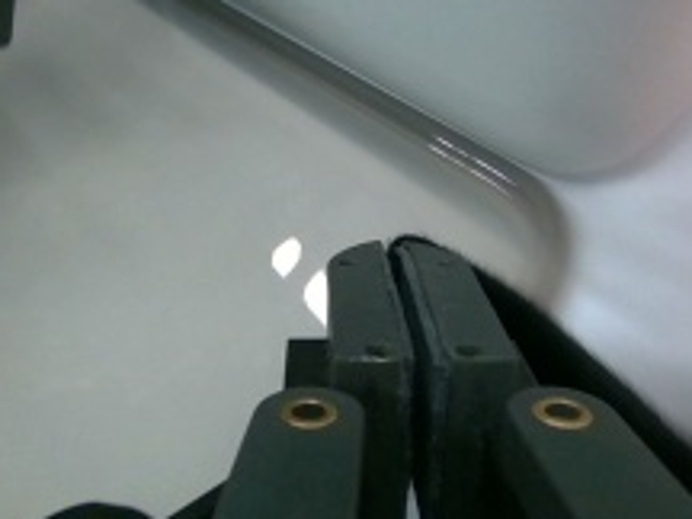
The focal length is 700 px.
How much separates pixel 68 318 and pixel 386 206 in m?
0.106

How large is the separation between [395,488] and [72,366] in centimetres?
15.5

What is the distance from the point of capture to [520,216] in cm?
20.5

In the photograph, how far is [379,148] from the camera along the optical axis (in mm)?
232

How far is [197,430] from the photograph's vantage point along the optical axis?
18.8 cm

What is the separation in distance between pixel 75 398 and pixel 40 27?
7.91 inches

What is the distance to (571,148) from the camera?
195 millimetres

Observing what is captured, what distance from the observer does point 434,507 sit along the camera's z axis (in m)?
0.081

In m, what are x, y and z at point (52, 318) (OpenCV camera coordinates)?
(-0.094, 0.019, 0.219)

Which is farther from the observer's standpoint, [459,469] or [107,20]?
[107,20]

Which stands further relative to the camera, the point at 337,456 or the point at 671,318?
the point at 671,318

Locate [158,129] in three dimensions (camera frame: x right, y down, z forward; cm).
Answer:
(-7.1, -4.9, 26.1)

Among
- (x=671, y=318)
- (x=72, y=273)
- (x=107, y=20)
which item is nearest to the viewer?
(x=671, y=318)

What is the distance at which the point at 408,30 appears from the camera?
203mm

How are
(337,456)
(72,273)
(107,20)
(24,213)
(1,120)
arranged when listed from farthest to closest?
(107,20)
(1,120)
(24,213)
(72,273)
(337,456)

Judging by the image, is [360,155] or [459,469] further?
[360,155]

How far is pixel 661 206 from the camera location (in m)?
0.199

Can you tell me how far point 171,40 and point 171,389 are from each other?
6.40 inches

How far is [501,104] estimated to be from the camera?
7.70 inches

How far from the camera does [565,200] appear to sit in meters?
0.207

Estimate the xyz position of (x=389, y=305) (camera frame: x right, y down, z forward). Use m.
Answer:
(0.006, 0.006, 0.092)

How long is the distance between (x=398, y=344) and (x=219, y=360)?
0.125 meters
